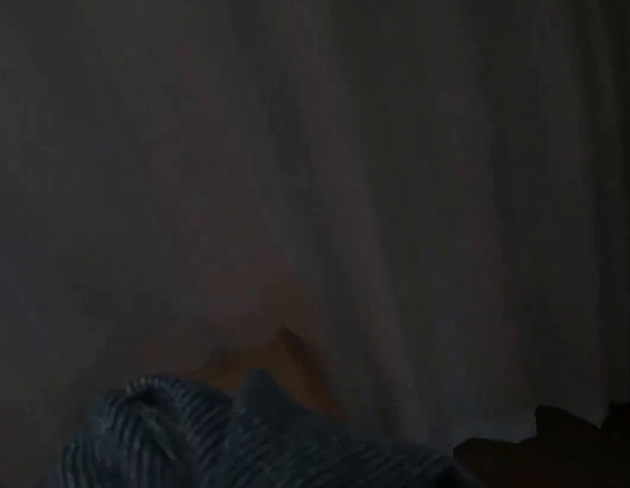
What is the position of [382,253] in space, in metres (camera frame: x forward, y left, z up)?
(0.988, -0.113, -0.013)

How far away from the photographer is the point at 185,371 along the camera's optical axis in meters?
1.027

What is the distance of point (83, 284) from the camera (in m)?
0.907

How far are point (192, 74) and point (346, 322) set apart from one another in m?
0.504

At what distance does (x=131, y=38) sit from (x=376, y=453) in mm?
855

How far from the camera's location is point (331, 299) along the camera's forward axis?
1.055 meters

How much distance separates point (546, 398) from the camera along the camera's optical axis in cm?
125.4

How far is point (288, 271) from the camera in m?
1.029

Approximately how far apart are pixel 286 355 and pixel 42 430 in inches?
18.41

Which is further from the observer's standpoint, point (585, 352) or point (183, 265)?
point (585, 352)

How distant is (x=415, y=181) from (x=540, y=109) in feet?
0.777

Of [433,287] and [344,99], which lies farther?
[433,287]

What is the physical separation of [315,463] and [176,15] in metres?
0.861

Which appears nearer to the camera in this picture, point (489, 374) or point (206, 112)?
point (206, 112)

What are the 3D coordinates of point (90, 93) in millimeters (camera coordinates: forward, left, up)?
(835, 322, 232)

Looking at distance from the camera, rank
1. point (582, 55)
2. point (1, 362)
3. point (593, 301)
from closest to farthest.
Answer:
point (1, 362), point (582, 55), point (593, 301)

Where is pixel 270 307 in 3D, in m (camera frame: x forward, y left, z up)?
(1.047, 0.072, -0.109)

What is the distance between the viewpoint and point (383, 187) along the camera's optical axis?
964 mm

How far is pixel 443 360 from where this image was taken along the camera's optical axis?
3.717ft

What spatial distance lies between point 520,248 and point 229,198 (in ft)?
1.726

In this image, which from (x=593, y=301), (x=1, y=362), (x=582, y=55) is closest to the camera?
(x=1, y=362)

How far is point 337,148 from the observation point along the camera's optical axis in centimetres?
92.5

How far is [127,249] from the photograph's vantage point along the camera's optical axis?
92.2cm
